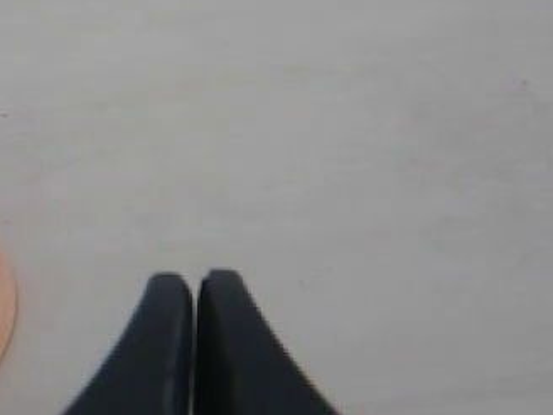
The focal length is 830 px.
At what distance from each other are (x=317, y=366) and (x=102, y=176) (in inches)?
6.14

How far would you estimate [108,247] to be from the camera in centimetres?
37.2

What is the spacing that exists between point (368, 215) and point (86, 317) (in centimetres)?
12.9

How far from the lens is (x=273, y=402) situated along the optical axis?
0.279 ft

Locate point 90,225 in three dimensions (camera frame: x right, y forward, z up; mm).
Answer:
(-87, 384, -9)

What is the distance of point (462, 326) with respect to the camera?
325 millimetres

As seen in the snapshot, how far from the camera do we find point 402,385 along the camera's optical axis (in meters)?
0.31

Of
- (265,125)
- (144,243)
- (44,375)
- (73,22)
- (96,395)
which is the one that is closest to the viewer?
(96,395)

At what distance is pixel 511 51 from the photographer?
1.503 feet

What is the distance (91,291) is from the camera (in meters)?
0.35

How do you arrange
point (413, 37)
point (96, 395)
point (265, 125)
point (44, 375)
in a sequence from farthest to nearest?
1. point (413, 37)
2. point (265, 125)
3. point (44, 375)
4. point (96, 395)

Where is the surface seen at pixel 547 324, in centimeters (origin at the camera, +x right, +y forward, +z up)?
(9.8, 32.3, -4.2)

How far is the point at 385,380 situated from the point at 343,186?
0.347 ft

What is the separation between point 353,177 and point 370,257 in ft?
0.17

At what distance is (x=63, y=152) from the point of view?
428 mm

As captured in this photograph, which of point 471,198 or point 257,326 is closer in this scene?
point 257,326

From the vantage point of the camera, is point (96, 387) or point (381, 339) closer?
point (96, 387)

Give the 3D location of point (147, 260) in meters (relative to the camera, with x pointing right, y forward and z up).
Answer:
(-0.056, 0.364, -0.023)

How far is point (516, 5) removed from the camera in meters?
0.49

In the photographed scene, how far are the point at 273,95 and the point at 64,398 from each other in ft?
0.67

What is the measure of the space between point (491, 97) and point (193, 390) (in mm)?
361

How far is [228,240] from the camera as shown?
0.37m

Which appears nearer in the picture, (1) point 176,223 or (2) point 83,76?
(1) point 176,223
